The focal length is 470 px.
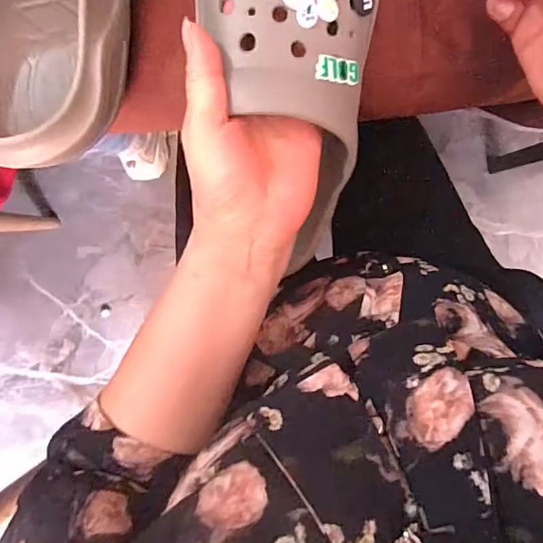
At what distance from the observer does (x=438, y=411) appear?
213 mm

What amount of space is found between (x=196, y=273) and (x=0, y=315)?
2.876 ft

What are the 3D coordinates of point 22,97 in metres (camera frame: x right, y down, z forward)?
(-0.157, -0.114, 0.312)

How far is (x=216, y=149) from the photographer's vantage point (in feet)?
0.74

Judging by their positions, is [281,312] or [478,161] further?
[478,161]

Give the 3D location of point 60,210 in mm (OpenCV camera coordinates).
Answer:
(-397, -126, 957)

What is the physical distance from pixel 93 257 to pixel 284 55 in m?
0.84

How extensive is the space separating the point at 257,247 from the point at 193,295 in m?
0.04

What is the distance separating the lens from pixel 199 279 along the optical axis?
0.27 metres

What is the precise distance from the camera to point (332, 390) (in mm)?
231

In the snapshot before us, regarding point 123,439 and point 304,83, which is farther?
point 123,439

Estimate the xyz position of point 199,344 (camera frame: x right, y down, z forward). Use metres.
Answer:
(-0.038, 0.039, 0.282)

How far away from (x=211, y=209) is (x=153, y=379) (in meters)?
0.11

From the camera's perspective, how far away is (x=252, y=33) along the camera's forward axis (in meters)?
0.23

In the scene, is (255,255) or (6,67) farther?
(6,67)

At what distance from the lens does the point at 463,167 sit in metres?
0.90

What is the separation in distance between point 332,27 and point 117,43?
0.14 m

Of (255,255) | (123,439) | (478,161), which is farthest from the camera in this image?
(478,161)

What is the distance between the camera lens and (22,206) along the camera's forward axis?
0.94 m

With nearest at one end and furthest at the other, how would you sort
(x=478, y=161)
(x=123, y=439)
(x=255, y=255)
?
(x=255, y=255) → (x=123, y=439) → (x=478, y=161)

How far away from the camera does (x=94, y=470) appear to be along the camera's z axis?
0.931ft

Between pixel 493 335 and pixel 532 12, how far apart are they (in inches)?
8.86

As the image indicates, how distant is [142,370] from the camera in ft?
0.95
